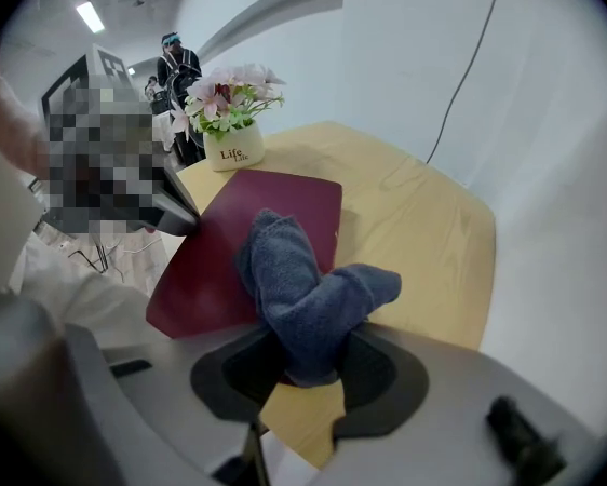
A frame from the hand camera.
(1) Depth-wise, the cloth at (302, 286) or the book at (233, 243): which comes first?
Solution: The cloth.
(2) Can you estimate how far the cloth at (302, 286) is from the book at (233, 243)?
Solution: 0.095 metres.
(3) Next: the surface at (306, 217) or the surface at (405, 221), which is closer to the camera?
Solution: The surface at (306, 217).
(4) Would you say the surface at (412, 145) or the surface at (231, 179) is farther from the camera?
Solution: The surface at (412, 145).
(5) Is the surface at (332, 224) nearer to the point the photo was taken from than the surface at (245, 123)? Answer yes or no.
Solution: Yes.
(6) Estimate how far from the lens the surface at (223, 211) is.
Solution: 0.179 metres.
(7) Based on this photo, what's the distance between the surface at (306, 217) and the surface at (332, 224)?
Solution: 0.029 metres.
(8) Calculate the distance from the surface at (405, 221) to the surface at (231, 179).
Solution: 0.275 metres.
